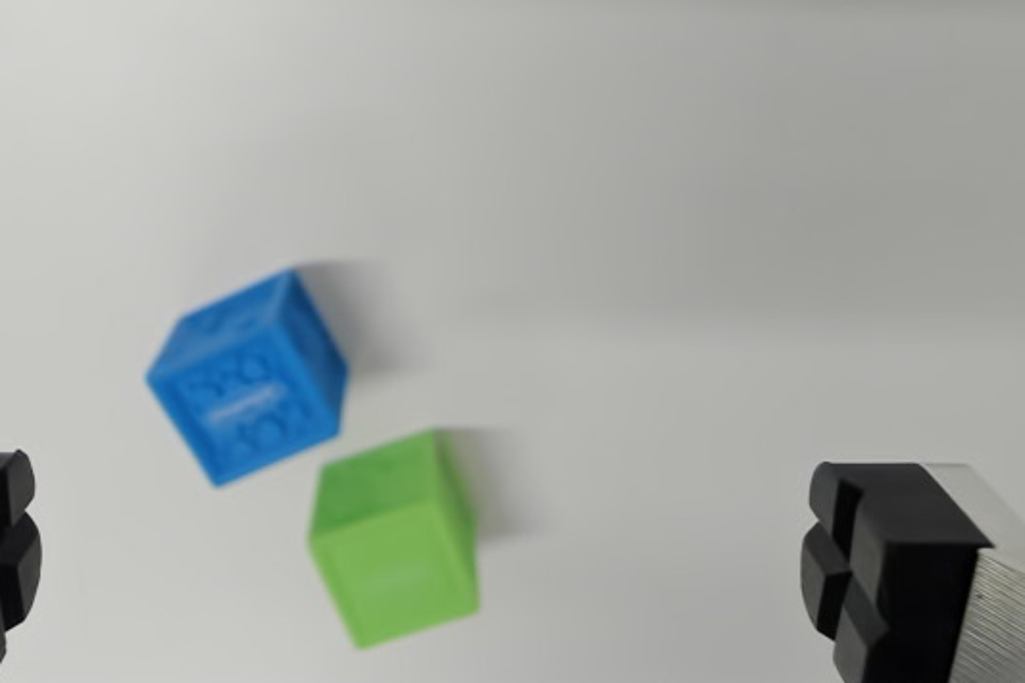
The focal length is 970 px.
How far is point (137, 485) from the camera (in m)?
0.43
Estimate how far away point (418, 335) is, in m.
0.41
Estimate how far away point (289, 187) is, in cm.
38.8
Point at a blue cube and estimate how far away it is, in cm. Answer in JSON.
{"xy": [249, 372], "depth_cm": 35.9}
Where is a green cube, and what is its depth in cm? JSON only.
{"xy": [395, 520], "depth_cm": 37.8}
